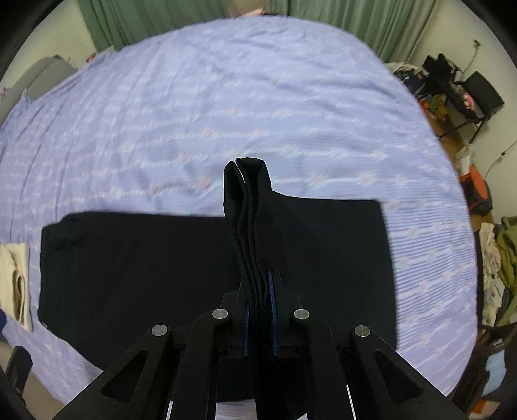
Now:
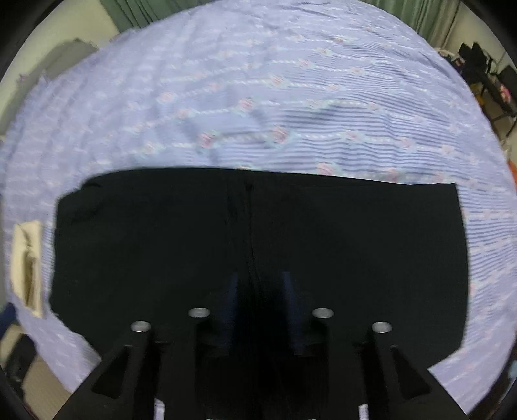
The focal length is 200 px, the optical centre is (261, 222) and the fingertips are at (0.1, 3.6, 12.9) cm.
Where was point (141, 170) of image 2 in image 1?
[109, 212]
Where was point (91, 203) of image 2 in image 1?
[72, 234]
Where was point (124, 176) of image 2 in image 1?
[97, 214]
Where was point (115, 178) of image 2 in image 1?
[90, 218]
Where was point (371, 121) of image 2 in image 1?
[283, 164]
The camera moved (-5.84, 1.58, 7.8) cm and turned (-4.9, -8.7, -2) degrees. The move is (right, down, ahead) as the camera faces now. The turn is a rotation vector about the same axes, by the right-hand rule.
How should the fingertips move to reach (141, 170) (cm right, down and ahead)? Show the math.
Same point in image 1: (109, 212)
Lens distortion: too large to triangulate
Estimated depth: about 19.7 cm
Right of the camera: about -14.1 cm
Down from the camera: about -6.0 cm
From the fingertips = (right, down, depth) - fingertips = (-14.1, -6.0, 19.7) - (0.1, 3.6, 12.9) = (-14.2, -9.6, 6.8) cm
Between the fingers? no
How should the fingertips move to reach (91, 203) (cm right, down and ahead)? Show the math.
Same point in image 1: (72, 234)
Lens distortion: too large to triangulate
Estimated depth: about 20.2 cm
Right of the camera: about -23.8 cm
Down from the camera: about -2.6 cm
From the fingertips = (right, down, depth) - fingertips = (-23.8, -2.6, 20.2) - (0.1, 3.6, 12.9) = (-23.9, -6.2, 7.3) cm
Between the fingers? no
